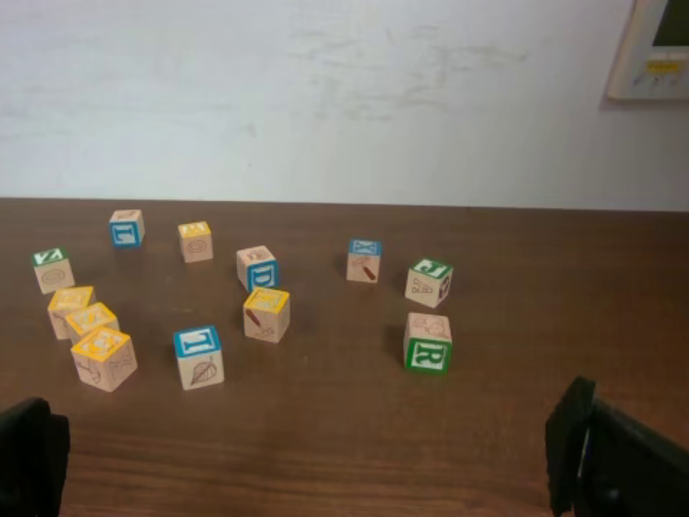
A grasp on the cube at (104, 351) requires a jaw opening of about 1.9 inches.
